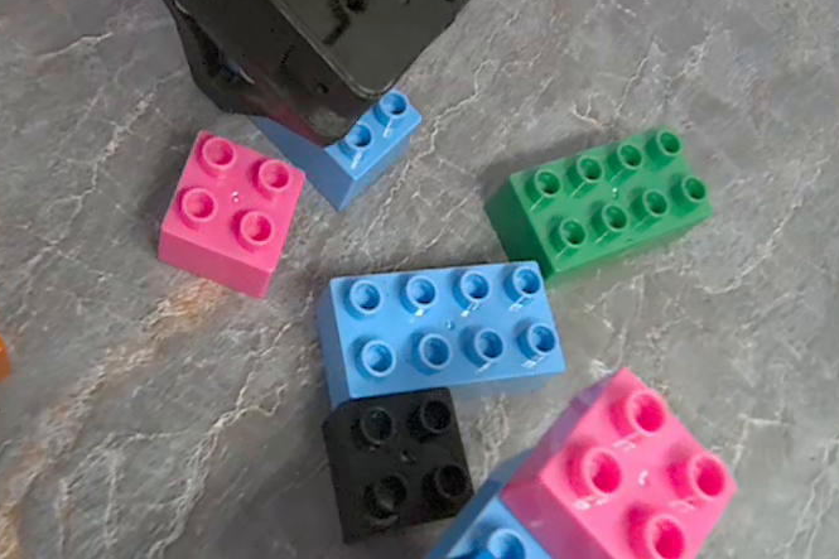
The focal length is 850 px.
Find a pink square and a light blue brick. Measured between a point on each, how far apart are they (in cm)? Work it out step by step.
Pink square: at (221, 235), depth ≈ 22.8 cm
Light blue brick: at (456, 324), depth ≈ 23.6 cm
Difference in the image plane ≈ 6.8 cm
Depth difference = 23.6 - 22.8 = 0.8 cm
Straight-line distance = √(difference in the image plane² + depth difference²) = √(6.8² + 0.8²) = 6.8 cm
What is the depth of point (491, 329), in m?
0.23
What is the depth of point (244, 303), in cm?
24.3
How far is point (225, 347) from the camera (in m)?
0.24
